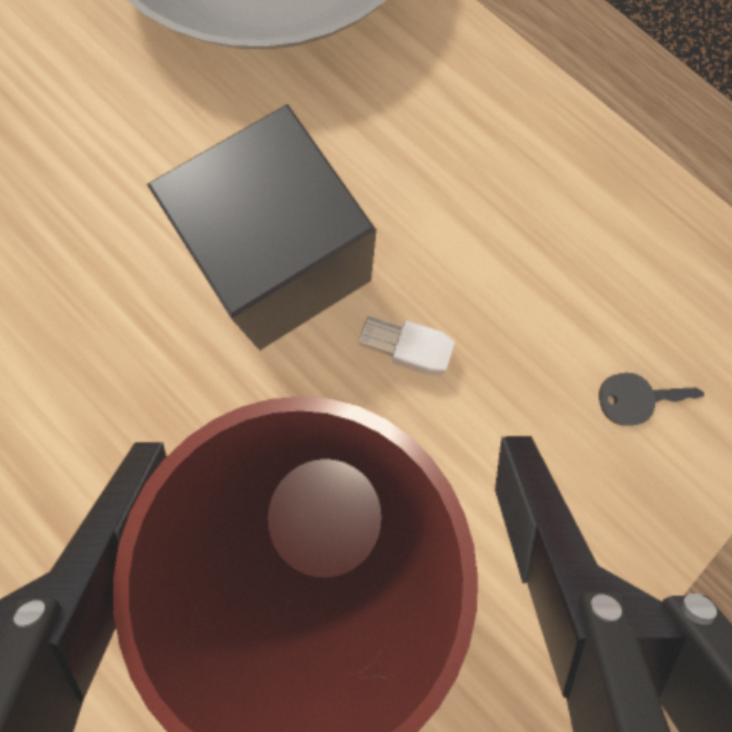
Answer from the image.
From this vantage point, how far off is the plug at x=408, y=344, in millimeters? About 214 mm from the camera.
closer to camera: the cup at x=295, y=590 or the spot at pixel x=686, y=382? The cup at x=295, y=590 is nearer the lens.
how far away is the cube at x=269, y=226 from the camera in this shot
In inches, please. 7.0 in from the camera.
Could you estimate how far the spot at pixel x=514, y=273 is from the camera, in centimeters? It's 23.5 cm away.
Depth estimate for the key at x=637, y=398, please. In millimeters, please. It's roughly 224 mm from the lens.
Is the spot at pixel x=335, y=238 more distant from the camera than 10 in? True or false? false
